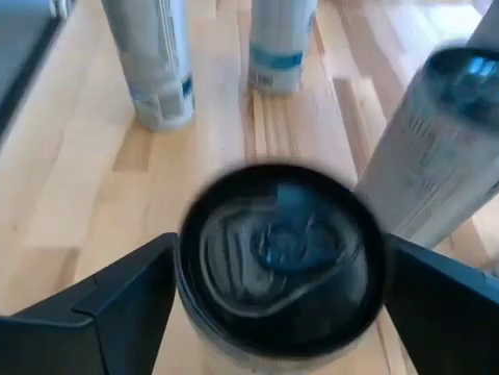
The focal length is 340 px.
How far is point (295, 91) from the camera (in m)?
0.356
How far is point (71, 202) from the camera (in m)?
0.268
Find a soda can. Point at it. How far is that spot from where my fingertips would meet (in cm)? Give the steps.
Where the fingertips would meet: pixel (279, 244), depth ≈ 10.9 cm
Soda can: pixel (284, 17), depth ≈ 28.3 cm
Ahead = object depth − fingertip depth = 28.3 − 10.9 = 17.4 cm
Right of the fingertips ≈ 2.1 cm
Down from the fingertips ≈ -16.1 cm
Distance = √(ahead² + right² + down²) = √(17.4² + 2.1² + (-16.1)²) = 23.8 cm
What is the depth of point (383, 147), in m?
0.165
